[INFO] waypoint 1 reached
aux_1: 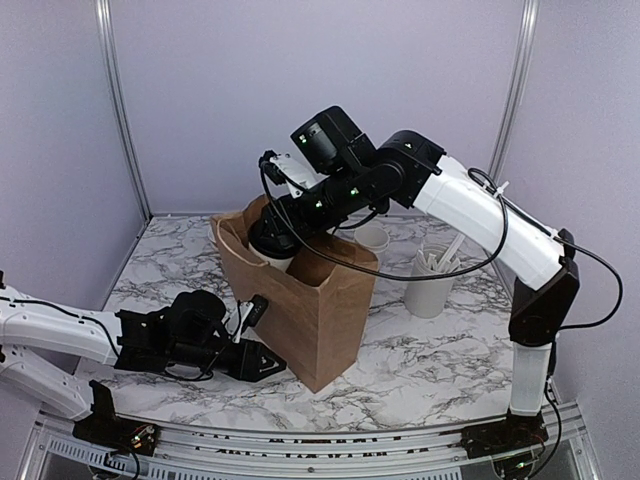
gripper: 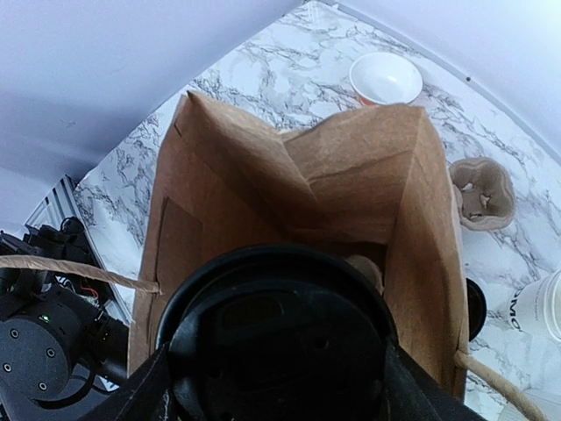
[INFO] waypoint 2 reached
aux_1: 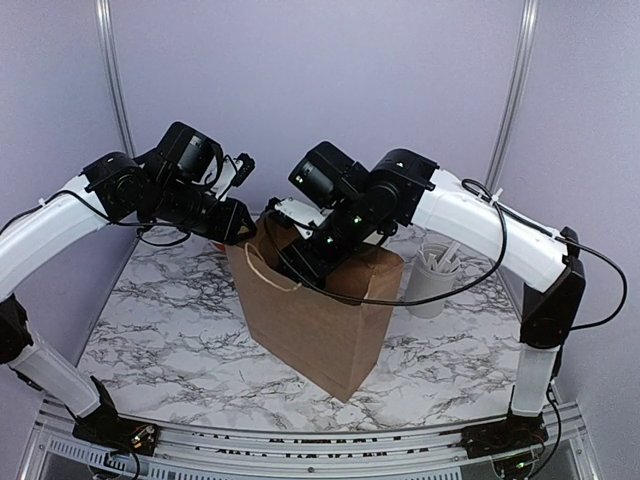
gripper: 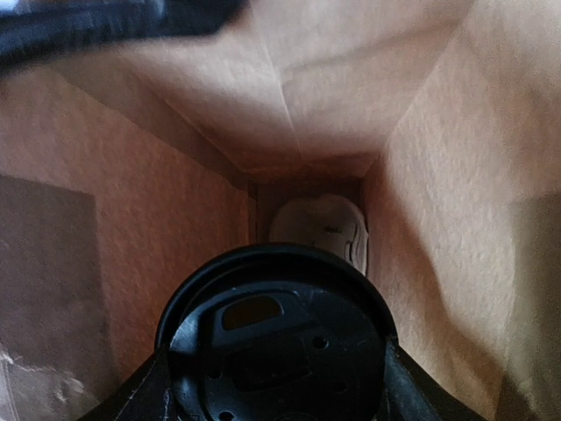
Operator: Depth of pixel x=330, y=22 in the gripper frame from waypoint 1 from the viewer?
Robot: 56.4 cm
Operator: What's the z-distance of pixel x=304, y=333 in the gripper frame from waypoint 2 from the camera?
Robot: 8.1 cm
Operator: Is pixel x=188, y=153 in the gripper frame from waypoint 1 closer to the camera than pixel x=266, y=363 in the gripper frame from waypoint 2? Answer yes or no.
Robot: no
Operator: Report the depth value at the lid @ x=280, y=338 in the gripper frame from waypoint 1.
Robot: 8.1 cm
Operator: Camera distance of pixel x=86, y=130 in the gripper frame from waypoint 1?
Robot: 53.0 cm
